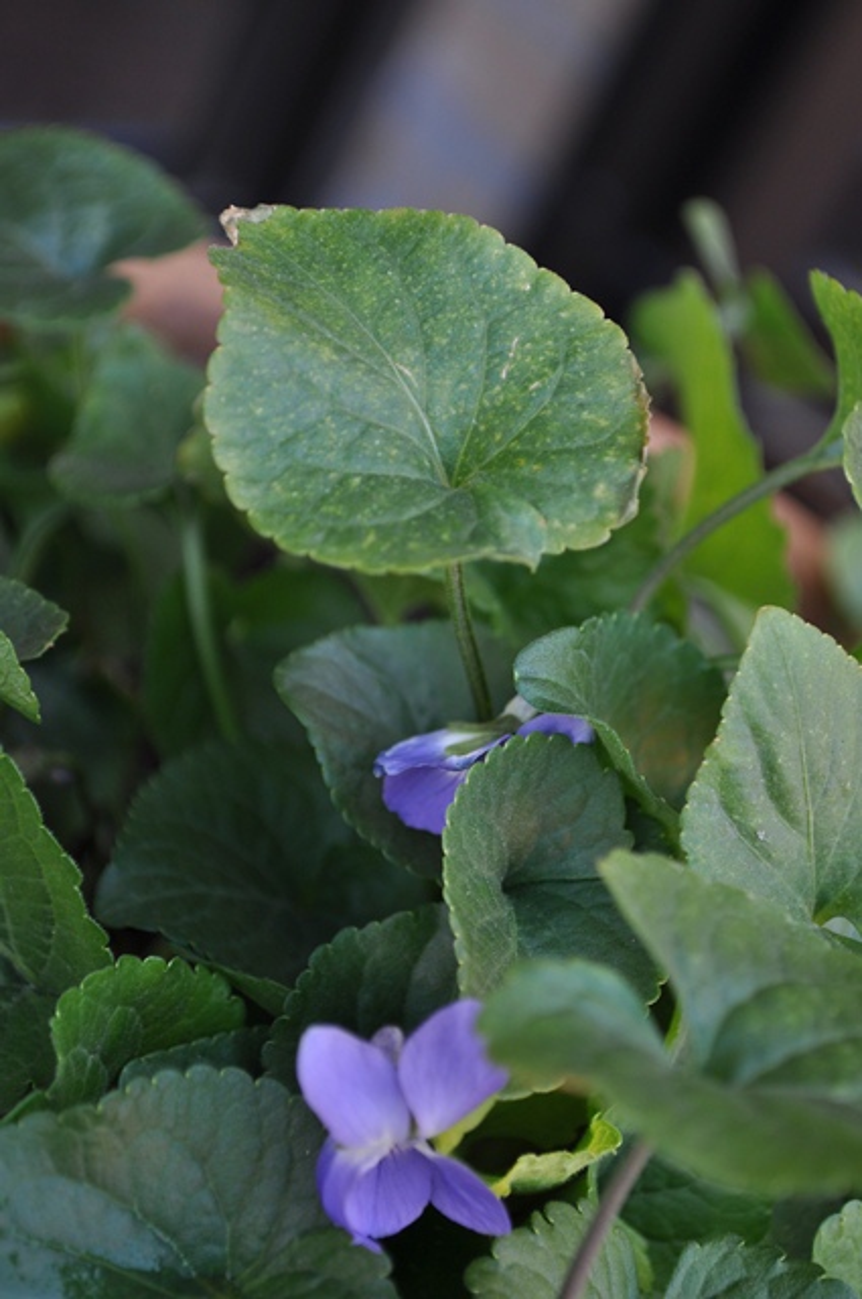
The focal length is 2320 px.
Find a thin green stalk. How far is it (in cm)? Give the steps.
Pixel: (205, 624)
Edge pixels: (185, 512), (228, 739)
Span in pixels = sqrt((228 - 185)^2 + (739 - 512)^2) = 231 px
Actual span: about 3.1 cm
Depth = focal length * actual span / span in pixels = 2320 * 3.1 / 231 = 31.1 cm
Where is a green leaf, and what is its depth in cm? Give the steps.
Pixel: (414, 394)
Edge pixels: (224, 321), (637, 480)
Span in pixels = sqrt((637 - 224)^2 + (480 - 321)^2) = 443 px
Actual span: about 4.5 cm
Depth = focal length * actual span / span in pixels = 2320 * 4.5 / 443 = 23.6 cm
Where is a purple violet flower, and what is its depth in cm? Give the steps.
Pixel: (398, 1123)
Edge pixels: (392, 1028), (404, 1226)
Span in pixels = sqrt((404 - 392)^2 + (1226 - 1028)^2) = 198 px
Actual span: about 1.8 cm
Depth = focal length * actual span / span in pixels = 2320 * 1.8 / 198 = 21.1 cm
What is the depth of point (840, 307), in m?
0.254
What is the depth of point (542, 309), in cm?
23.6
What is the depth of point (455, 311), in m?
0.237
